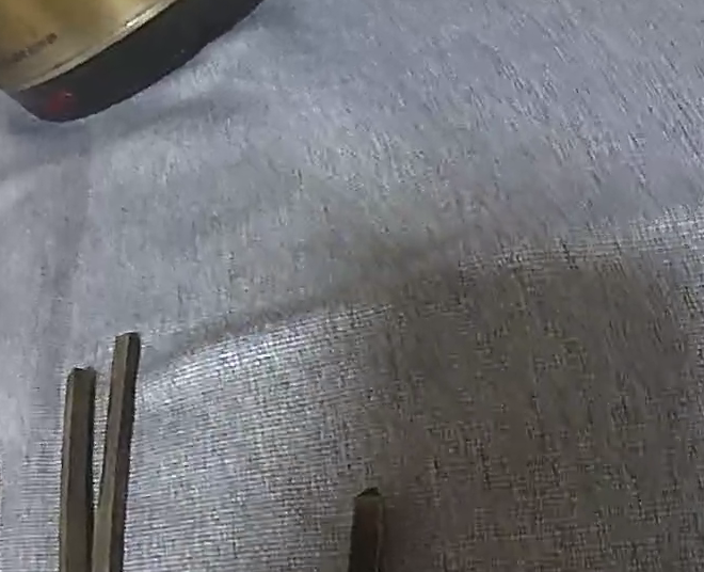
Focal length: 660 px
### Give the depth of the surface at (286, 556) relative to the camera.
12.9 cm

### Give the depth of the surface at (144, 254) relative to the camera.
19.5 cm

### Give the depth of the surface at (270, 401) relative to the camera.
15.0 cm

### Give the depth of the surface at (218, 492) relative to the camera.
14.3 cm

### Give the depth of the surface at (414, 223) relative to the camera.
16.2 cm

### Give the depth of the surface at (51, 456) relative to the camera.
16.9 cm

